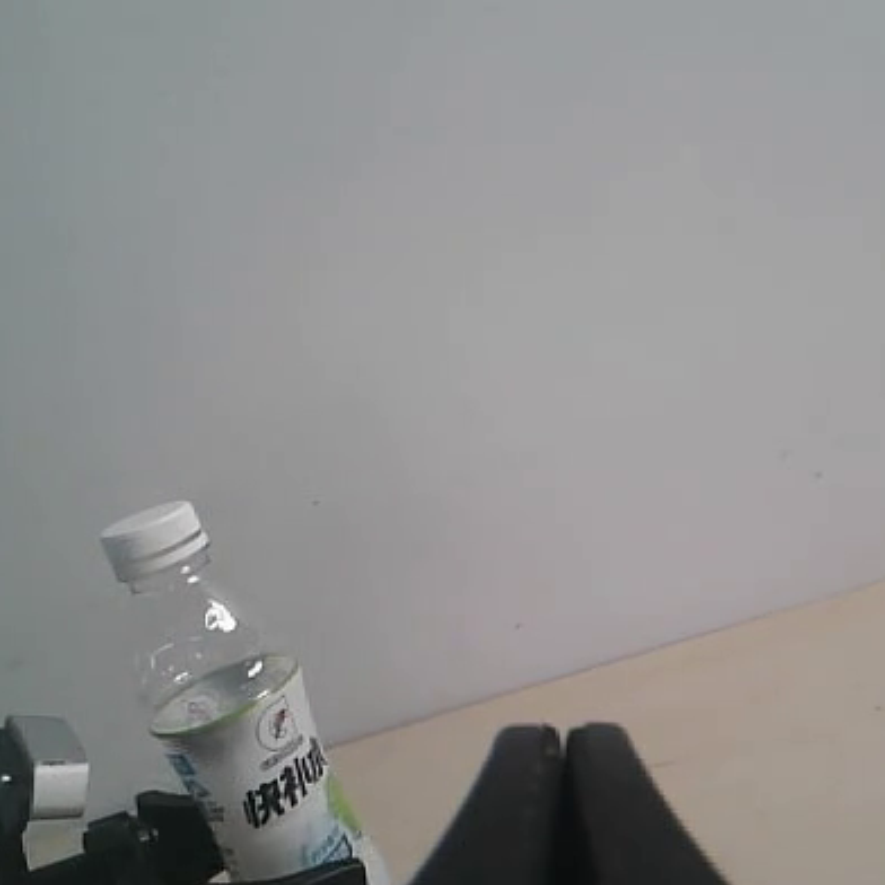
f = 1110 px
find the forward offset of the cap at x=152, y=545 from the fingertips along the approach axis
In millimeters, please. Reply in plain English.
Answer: Looking down the gripper's axis, the fingertips are behind the cap at x=152, y=545 by 314 mm.
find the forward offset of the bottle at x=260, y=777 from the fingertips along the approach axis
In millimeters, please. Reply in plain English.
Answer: Looking down the gripper's axis, the fingertips are behind the bottle at x=260, y=777 by 298 mm.
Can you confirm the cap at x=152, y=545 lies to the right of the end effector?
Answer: No
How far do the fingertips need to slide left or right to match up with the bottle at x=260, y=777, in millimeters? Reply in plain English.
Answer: To be in line with the bottle at x=260, y=777, the fingertips should slide 120 mm to the left.
